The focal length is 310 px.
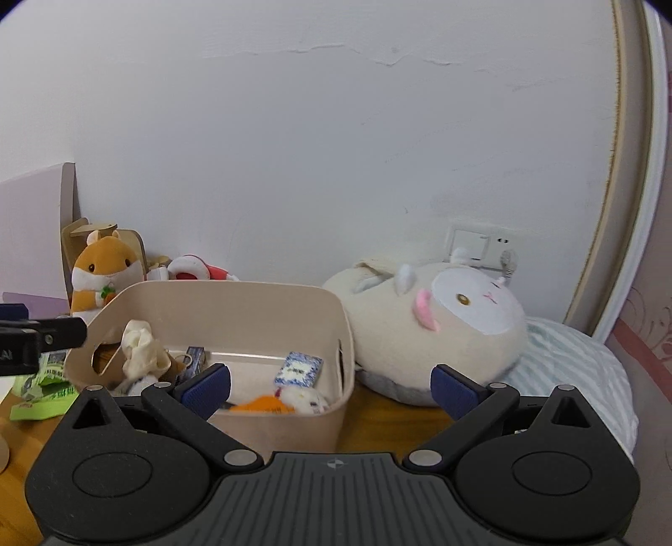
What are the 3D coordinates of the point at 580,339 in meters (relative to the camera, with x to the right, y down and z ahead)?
(0.427, 0.080, 0.423)

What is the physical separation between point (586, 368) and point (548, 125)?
44.2 centimetres

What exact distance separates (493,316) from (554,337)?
0.219 meters

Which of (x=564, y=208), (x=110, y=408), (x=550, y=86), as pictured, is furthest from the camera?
(x=564, y=208)

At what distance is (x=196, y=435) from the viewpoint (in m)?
0.063

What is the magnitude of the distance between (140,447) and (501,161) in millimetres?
610

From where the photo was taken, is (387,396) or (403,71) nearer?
(387,396)

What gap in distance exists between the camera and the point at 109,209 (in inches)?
19.82

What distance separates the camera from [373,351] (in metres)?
0.340

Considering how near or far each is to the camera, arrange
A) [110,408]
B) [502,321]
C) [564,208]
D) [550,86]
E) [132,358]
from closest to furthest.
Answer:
1. [110,408]
2. [132,358]
3. [502,321]
4. [550,86]
5. [564,208]

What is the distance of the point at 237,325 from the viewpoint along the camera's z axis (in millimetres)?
406

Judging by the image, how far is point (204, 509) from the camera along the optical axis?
4.1 centimetres

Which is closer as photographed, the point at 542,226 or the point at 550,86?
the point at 550,86

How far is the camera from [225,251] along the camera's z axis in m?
0.560

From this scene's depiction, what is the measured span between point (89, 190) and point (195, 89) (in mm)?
315

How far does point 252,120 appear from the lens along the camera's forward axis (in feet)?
1.463

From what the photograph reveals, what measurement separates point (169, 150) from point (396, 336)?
489 mm

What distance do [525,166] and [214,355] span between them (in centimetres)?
62.6

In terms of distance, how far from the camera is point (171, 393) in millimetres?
89

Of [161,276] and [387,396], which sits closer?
[387,396]

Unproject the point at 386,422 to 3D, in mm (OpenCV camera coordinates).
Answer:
(60, 154, 353)

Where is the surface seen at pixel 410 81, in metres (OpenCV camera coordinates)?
(0.119, -0.346, 0.415)

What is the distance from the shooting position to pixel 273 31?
368 mm
